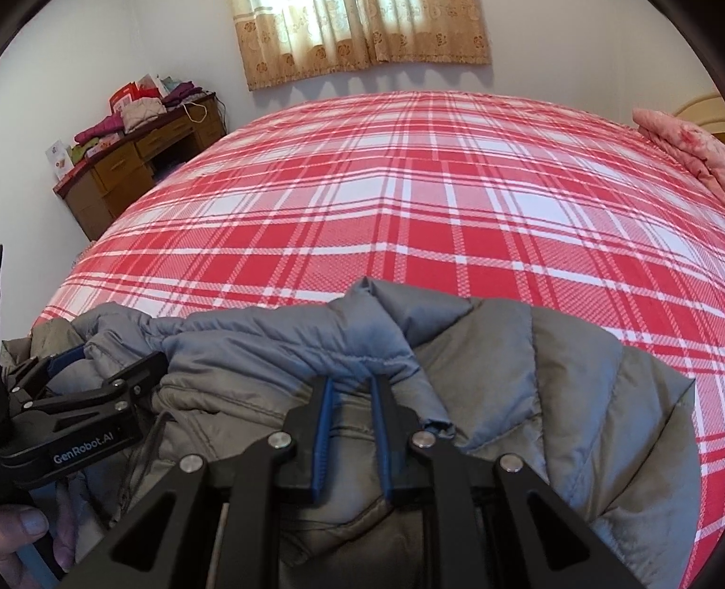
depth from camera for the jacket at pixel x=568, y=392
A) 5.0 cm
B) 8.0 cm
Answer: B
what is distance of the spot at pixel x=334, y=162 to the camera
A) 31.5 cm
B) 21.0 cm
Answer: A
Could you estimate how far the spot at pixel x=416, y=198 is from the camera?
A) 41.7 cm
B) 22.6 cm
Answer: B
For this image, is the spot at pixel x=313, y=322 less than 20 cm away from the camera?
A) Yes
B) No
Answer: A
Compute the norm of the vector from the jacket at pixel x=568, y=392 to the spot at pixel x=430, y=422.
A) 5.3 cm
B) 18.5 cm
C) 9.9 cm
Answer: A
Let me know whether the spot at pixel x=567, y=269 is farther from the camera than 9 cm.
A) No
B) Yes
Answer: B
